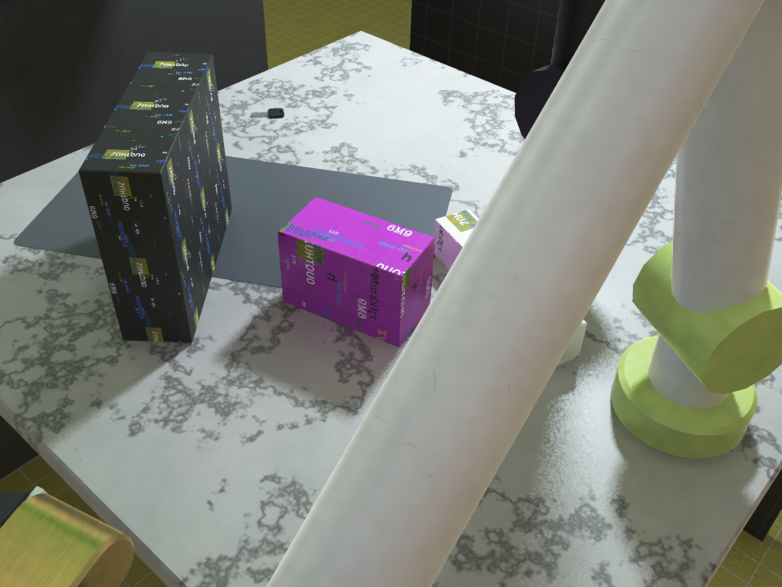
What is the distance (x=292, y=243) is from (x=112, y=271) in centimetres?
14.5

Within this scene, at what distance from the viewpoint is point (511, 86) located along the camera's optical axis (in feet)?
3.978

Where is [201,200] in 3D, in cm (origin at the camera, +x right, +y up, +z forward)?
(-16.4, 8.1, 70.2)

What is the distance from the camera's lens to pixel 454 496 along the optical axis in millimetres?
327

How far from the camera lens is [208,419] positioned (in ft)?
2.058

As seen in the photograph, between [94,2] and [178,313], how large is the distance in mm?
640

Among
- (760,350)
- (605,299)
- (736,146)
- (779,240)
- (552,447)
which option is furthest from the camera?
(779,240)

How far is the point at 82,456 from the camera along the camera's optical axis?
0.598m

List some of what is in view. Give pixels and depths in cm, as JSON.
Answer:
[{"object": "box", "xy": [160, 196], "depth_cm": 59.0}]

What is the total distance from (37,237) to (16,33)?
15.56 inches

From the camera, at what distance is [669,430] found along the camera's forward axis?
59.5 cm

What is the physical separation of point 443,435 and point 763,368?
0.344 m

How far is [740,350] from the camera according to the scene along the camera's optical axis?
0.542 meters

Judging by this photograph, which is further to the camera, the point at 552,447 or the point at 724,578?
the point at 724,578

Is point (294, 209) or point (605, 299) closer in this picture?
point (605, 299)

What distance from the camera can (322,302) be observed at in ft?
2.311

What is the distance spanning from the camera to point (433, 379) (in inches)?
12.92

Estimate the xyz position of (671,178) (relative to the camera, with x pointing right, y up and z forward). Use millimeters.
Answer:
(315, 129, 908)
